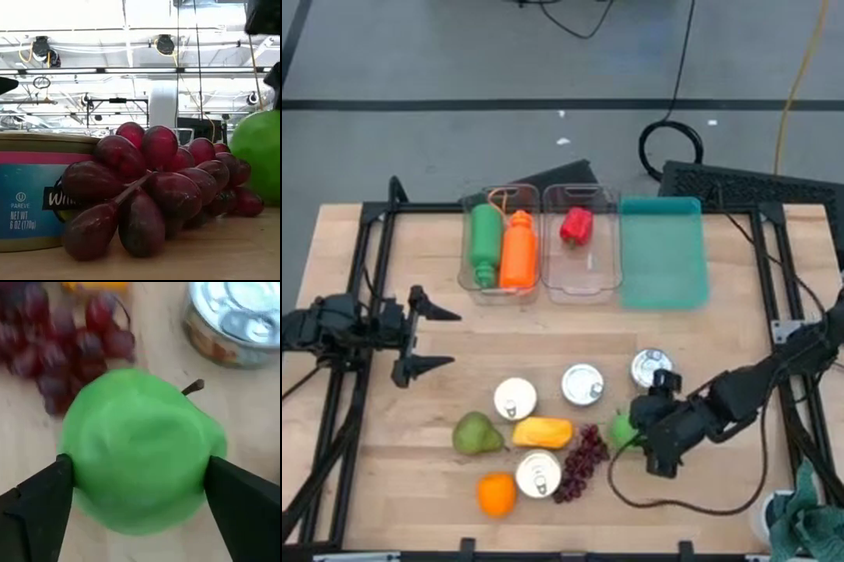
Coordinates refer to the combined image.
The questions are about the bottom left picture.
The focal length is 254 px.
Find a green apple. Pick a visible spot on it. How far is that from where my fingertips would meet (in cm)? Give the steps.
Where the fingertips would meet: pixel (137, 467), depth ~ 10.9 cm
Green apple: pixel (139, 461), depth ~ 9.2 cm
Forward = object depth - fingertip depth = 9.2 - 10.9 = -1.7 cm
Right of the fingertips ~ -0.1 cm
Down from the fingertips ~ -0.5 cm
Distance = sqrt(forward**2 + right**2 + down**2) = sqrt((-1.7)**2 + (-0.1)**2 + (-0.5)**2) = 1.8 cm
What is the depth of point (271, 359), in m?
0.156
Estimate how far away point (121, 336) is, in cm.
14.1
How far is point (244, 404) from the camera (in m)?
0.168
